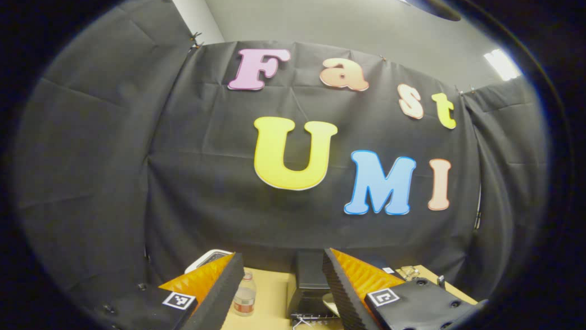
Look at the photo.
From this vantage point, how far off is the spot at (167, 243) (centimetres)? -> 61.8 cm or so.
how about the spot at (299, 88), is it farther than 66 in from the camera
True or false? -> false
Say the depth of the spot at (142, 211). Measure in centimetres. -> It's about 54.3 cm away.
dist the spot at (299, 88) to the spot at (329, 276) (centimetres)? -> About 86.7 cm, straight-line.
